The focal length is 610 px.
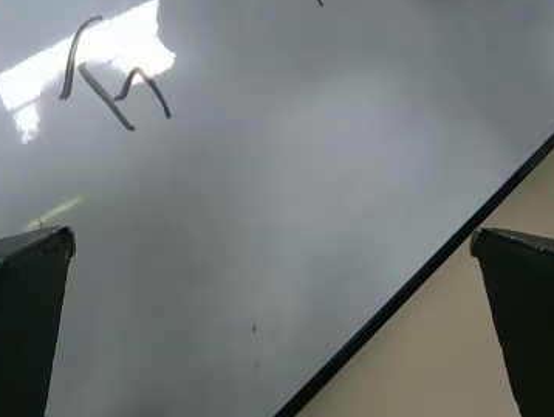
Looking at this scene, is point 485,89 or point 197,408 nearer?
point 197,408

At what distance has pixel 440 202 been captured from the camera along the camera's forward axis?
21.0cm

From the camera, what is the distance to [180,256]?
16.4cm

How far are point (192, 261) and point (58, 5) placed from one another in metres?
0.08

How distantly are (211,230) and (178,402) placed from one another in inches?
1.83

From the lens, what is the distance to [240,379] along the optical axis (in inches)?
6.55

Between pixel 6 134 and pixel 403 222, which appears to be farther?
pixel 403 222

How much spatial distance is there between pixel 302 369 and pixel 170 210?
5.9cm

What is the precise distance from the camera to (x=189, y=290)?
0.16 metres

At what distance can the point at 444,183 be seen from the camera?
213 millimetres

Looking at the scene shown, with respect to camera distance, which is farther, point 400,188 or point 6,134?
point 400,188

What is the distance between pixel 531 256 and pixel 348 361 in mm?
109

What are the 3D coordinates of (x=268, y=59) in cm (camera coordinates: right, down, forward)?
(-0.3, -4.5, 18.4)

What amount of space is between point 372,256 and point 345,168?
0.095ft

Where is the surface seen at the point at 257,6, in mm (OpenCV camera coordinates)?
(-6, -61, 183)

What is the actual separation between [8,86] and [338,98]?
10.0 cm

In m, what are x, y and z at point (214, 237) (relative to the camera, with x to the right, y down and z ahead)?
(-0.018, 0.008, 0.171)

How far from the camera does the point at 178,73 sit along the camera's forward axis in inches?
6.64

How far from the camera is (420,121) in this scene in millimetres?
213

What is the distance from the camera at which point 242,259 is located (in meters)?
0.17

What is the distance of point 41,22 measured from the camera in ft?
0.49
